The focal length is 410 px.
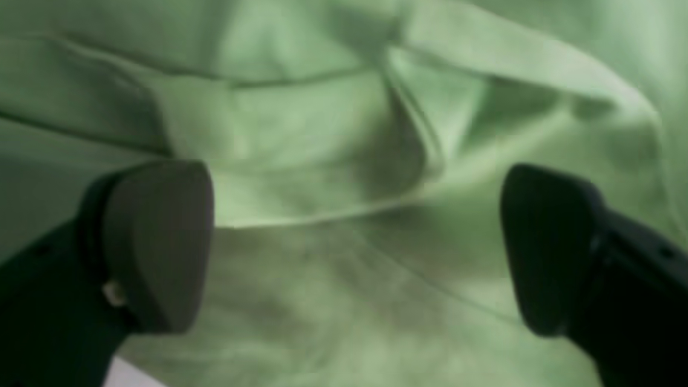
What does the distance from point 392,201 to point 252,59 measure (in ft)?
0.277

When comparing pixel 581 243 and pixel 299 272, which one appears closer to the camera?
pixel 581 243

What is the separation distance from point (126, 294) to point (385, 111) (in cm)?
12.4

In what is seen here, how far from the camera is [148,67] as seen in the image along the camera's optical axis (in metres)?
0.180

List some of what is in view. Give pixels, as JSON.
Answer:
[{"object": "T-shirt", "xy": [472, 56]}]

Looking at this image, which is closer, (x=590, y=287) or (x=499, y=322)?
(x=590, y=287)

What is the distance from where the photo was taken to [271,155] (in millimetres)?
175

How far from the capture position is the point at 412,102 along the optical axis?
0.164 metres

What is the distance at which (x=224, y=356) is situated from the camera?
179mm

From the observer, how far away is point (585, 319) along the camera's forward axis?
7.0 centimetres

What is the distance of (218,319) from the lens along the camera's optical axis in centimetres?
17.8

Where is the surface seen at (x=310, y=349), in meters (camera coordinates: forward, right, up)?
(0.176, -0.014, -0.069)

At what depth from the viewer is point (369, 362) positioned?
0.173m

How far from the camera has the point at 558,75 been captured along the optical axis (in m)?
0.149

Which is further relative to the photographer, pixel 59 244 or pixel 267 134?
pixel 267 134

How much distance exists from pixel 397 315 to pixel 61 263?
0.134 m

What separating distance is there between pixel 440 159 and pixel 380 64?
4.6 cm

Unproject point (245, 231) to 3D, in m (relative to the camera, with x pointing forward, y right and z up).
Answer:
(0.176, -0.042, -0.016)
